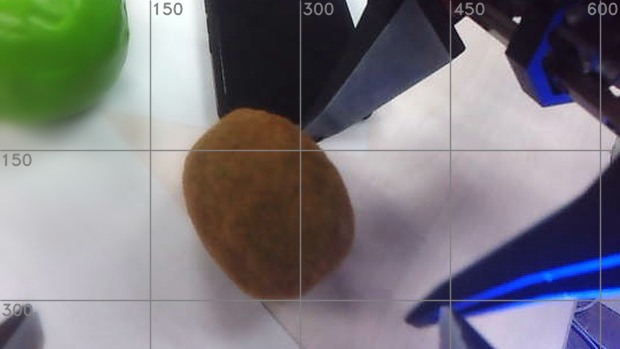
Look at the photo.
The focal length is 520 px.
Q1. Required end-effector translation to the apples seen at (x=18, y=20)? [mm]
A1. 85 left, 17 up, 108 forward

